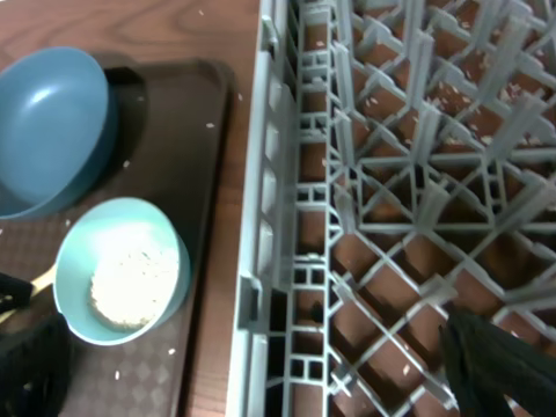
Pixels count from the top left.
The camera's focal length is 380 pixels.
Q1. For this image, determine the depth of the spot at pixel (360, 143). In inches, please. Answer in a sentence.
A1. The spot at pixel (360, 143) is at a depth of 13 inches.

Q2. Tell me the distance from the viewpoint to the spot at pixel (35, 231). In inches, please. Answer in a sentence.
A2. The z-distance from the camera to the spot at pixel (35, 231) is 15 inches.

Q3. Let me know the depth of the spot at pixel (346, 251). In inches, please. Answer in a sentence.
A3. Relative to the camera, the spot at pixel (346, 251) sits at a depth of 12 inches.

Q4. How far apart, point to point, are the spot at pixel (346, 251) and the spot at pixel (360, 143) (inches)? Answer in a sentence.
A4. Going straight from the spot at pixel (346, 251) to the spot at pixel (360, 143) covers 4 inches.

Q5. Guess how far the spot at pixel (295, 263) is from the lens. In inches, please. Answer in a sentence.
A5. In camera coordinates, the spot at pixel (295, 263) has a depth of 12 inches.

